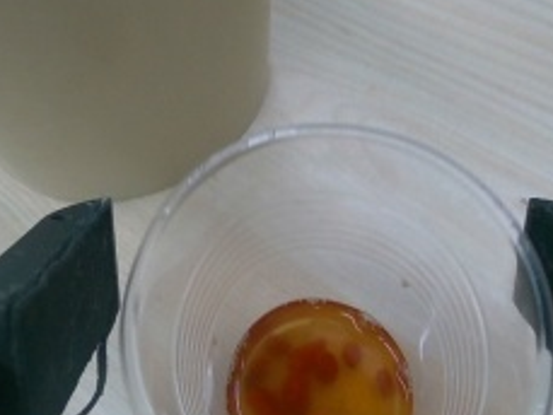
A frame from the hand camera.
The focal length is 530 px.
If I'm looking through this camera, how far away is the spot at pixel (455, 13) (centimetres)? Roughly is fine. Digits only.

25

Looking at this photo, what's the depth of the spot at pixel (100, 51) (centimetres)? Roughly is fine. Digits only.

15

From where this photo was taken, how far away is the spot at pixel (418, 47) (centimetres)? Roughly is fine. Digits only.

24

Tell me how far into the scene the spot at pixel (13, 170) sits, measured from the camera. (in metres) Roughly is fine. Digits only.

0.20

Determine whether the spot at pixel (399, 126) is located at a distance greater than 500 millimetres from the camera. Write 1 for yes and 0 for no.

0

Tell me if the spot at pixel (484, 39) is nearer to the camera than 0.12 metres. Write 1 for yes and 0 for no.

0

